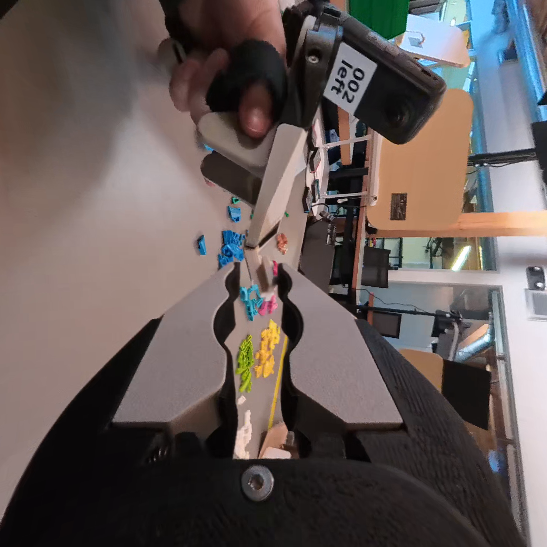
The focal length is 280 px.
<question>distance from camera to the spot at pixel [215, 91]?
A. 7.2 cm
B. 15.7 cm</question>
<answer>B. 15.7 cm</answer>
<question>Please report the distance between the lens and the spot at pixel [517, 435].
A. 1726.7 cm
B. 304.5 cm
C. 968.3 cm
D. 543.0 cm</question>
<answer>B. 304.5 cm</answer>
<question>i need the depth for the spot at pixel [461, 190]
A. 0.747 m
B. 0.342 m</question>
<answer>A. 0.747 m</answer>
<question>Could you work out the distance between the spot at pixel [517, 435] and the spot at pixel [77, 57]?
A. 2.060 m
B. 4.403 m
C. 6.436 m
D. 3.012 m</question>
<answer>B. 4.403 m</answer>
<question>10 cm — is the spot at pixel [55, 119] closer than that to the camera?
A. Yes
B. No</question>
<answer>B. No</answer>
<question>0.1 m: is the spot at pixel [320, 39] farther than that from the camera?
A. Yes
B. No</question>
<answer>A. Yes</answer>
